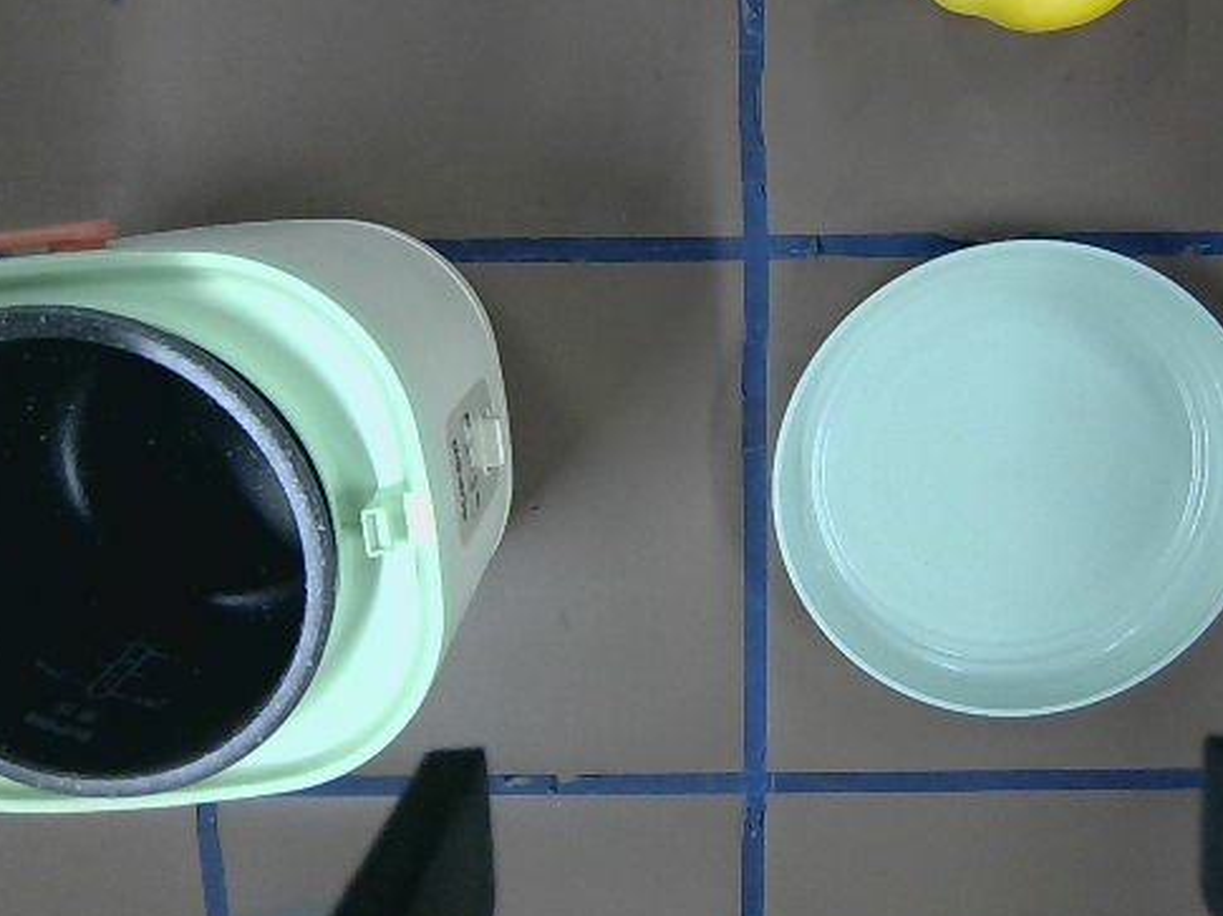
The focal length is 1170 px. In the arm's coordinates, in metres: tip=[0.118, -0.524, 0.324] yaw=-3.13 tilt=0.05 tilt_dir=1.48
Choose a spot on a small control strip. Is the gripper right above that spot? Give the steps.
Small control strip: at (475, 452)
Going straight down, the gripper lands at: (786, 372)
Offset right in the picture ≈ -0.105 m
Offset up in the picture ≈ -0.008 m
Picture right, in the arm's axes = (cos(yaw), sin(yaw)) = (cos(-3.13), sin(-3.13)) = (-1.000, -0.012)
Picture up, in the arm's axes = (-sin(yaw), cos(yaw)) = (0.012, -1.000)
Move = offset right · picture right + offset up · picture up = -0.105 · (-1.000, -0.012) + (-0.008) · (0.012, -1.000) = (0.105, 0.009) m
New position = tip + move = (0.118, -0.524) + (0.105, 0.009) = (0.223, -0.515) m
Length of the move = √(0.105² + 0.009²) = 0.105 m
Lined up (within 0.02 m)? 0.105 ≥ 0.02, so no
